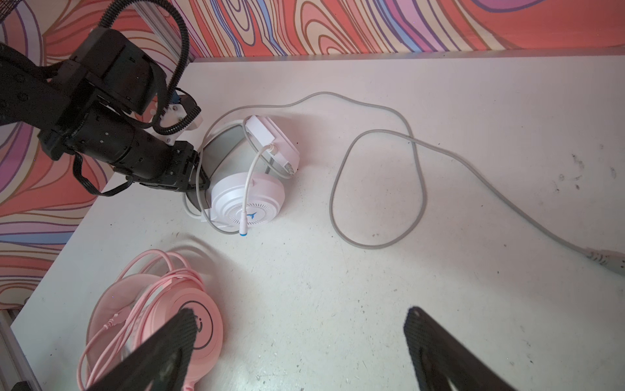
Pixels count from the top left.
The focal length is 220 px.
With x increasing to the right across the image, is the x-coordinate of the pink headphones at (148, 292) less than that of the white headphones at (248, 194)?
Yes.
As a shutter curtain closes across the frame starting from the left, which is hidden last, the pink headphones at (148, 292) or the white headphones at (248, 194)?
The white headphones.
